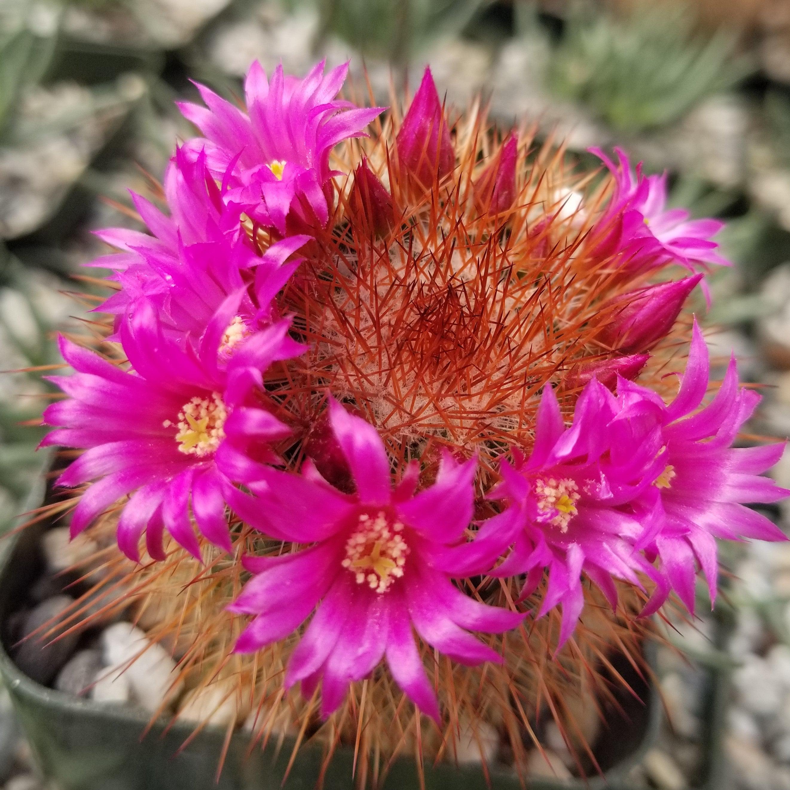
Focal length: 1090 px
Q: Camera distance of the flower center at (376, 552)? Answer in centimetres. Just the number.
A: 8.2
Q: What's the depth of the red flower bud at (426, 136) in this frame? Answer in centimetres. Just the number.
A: 10.2
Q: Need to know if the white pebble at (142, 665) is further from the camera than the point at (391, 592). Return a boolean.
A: true
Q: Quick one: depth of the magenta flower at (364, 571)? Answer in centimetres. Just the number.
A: 8.3
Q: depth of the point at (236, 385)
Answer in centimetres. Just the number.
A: 7.9
